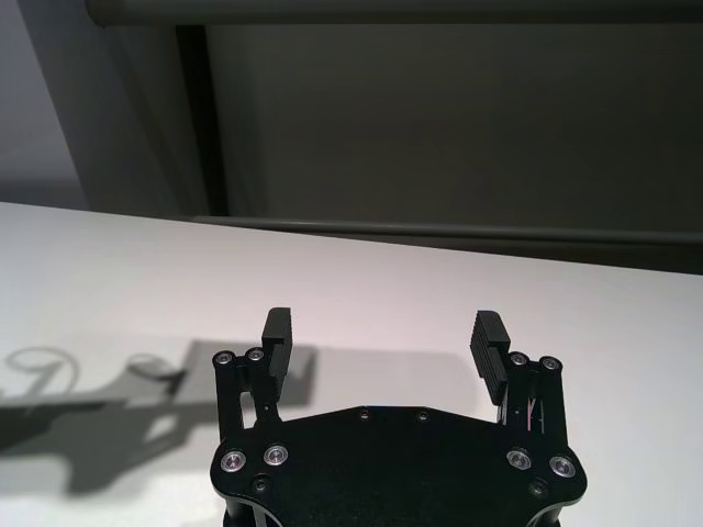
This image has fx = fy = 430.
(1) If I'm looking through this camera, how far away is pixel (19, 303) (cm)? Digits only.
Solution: 37.2
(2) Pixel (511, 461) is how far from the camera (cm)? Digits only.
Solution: 10.7
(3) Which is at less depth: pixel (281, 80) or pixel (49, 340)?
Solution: pixel (49, 340)
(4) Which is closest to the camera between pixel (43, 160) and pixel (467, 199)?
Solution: pixel (43, 160)
